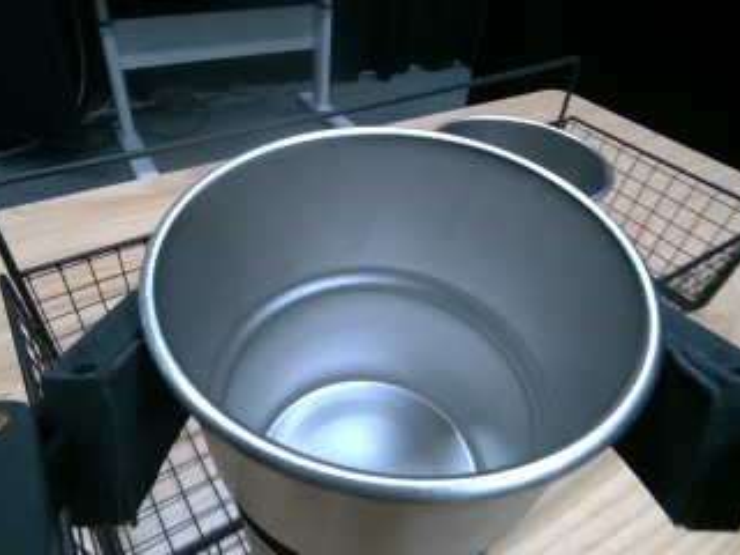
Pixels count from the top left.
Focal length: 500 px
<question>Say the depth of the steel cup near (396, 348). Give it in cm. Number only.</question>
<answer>11.8</answer>
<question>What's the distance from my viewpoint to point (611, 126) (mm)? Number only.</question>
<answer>568</answer>
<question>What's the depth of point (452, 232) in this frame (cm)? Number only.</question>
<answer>10.2</answer>
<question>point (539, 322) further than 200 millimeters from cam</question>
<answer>no</answer>
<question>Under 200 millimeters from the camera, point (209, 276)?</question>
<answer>yes</answer>
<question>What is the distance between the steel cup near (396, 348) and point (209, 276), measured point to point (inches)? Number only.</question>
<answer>2.0</answer>
